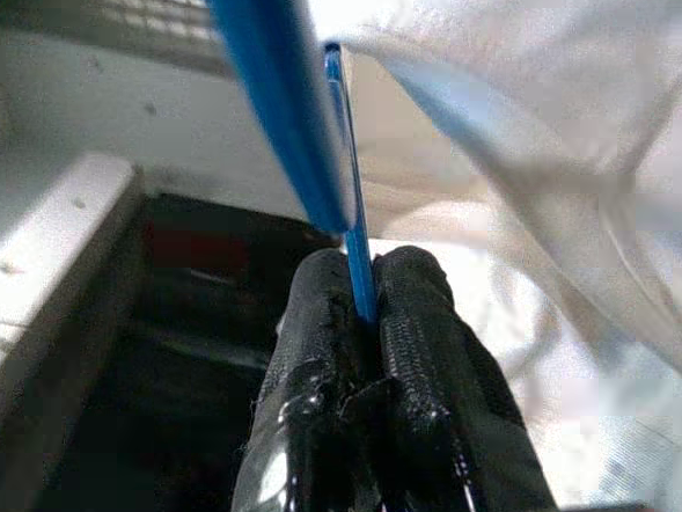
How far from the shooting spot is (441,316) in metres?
0.07

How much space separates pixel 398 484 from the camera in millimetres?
61

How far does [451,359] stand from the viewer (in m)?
0.06

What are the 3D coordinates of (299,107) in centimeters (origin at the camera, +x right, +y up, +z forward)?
(-0.5, 1.8, 5.4)

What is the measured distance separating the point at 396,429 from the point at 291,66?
0.05 meters

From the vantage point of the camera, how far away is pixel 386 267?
0.08m

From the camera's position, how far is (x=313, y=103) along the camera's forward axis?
0.06 m

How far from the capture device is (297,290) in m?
0.08

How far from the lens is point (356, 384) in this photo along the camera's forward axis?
61 mm

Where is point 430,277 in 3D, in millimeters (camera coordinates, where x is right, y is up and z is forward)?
(15, -4, 80)

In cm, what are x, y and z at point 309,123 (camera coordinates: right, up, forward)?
(-0.4, 1.6, 5.6)

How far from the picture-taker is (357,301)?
0.242 feet

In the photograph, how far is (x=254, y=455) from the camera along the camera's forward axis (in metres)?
0.06
